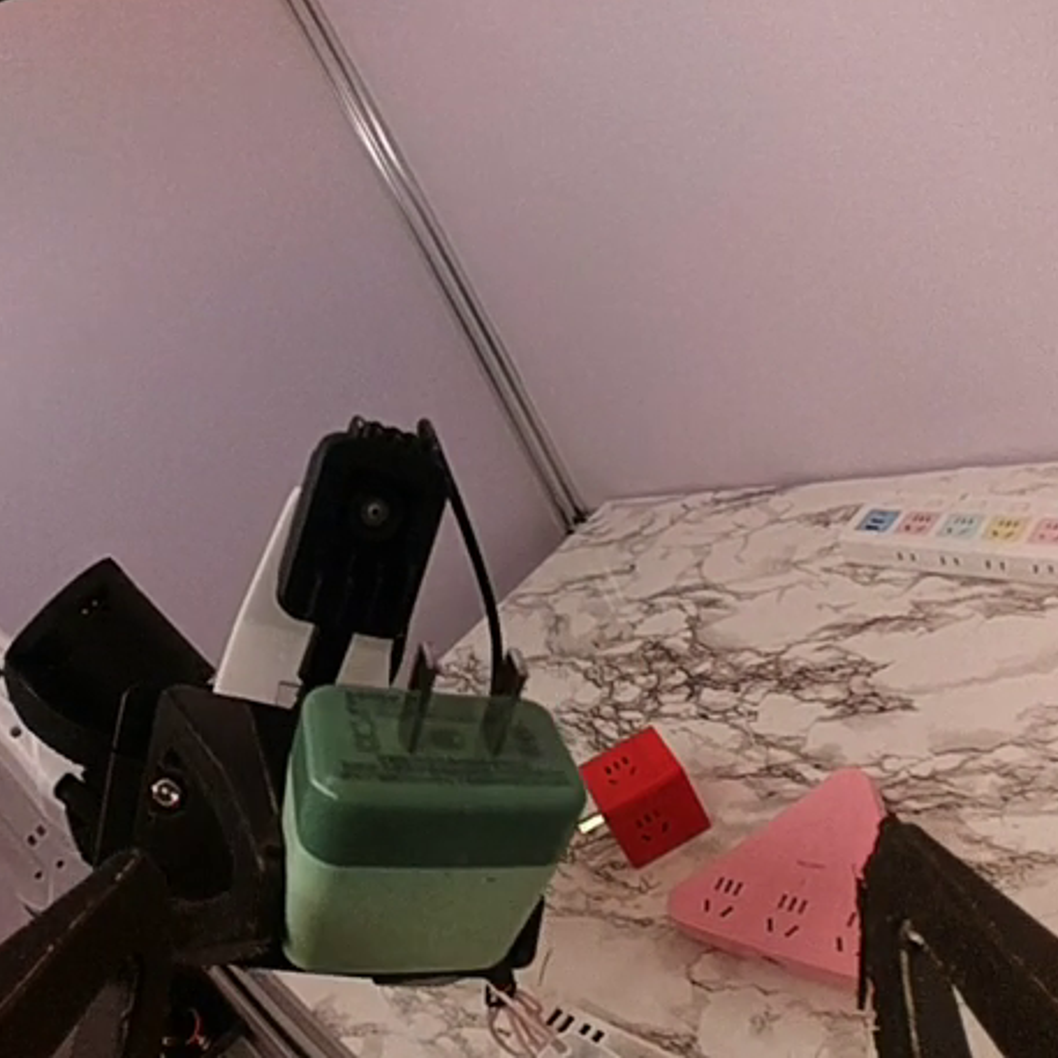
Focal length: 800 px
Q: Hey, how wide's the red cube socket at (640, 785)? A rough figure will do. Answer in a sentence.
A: For the red cube socket at (640, 785), the width is 6 centimetres.
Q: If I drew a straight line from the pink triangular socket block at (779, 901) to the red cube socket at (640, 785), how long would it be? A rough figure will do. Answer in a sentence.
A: The real-world distance between the pink triangular socket block at (779, 901) and the red cube socket at (640, 785) is approximately 12 centimetres.
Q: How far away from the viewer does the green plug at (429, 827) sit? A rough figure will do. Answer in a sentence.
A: The distance between the lens and the green plug at (429, 827) is 10 centimetres.
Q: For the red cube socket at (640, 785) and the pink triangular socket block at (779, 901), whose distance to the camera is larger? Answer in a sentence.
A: Of the red cube socket at (640, 785) and the pink triangular socket block at (779, 901), the more remote from the camera is the red cube socket.
